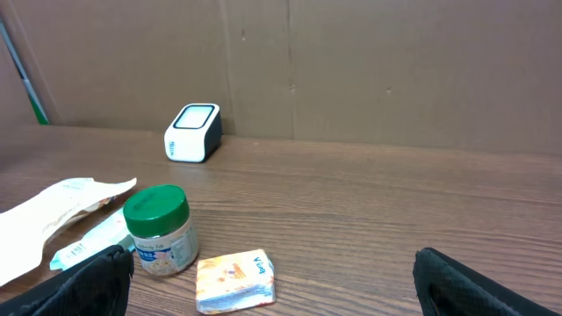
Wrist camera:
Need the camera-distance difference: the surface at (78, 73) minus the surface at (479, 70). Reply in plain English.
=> 11.4 inches, approximately.
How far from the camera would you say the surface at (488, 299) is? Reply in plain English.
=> Somewhere near 2.5 inches.
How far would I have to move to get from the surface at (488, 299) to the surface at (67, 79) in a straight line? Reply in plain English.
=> It's about 40.1 inches.
